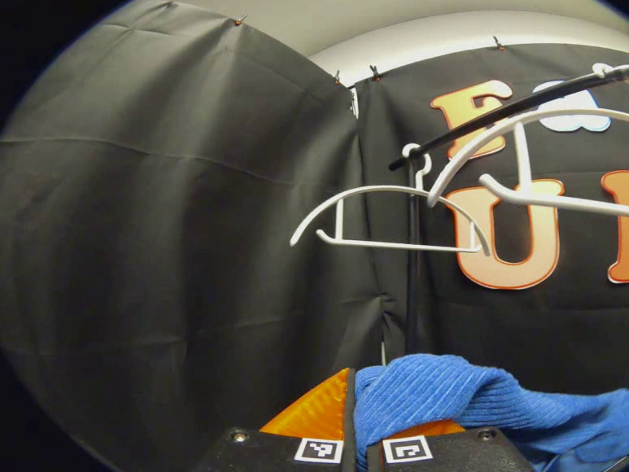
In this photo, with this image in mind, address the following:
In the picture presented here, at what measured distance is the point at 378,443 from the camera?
6.5 centimetres

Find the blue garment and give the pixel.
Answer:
(462, 395)

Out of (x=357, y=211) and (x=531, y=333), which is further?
(x=357, y=211)

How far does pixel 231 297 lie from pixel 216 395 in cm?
25.0

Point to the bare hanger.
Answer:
(592, 205)

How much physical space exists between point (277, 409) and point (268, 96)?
933 millimetres

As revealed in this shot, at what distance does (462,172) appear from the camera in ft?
1.964

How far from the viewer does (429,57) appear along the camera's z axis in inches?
29.00

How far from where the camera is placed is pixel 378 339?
815 mm

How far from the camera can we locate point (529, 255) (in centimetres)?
45.8

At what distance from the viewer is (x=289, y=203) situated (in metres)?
0.668

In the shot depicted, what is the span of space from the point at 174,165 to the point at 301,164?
36.6cm

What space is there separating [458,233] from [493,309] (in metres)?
0.253

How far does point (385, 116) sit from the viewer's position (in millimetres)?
841

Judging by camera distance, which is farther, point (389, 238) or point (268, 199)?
point (389, 238)

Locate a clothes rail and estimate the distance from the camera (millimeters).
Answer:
[535,102], 164 millimeters

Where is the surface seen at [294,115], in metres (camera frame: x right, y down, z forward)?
(-0.074, -0.408, 0.709)

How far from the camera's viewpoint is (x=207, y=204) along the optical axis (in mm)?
504

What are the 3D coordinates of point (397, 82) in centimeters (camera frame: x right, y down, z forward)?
(28.3, -68.2, 80.7)

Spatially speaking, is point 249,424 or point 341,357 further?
point 341,357
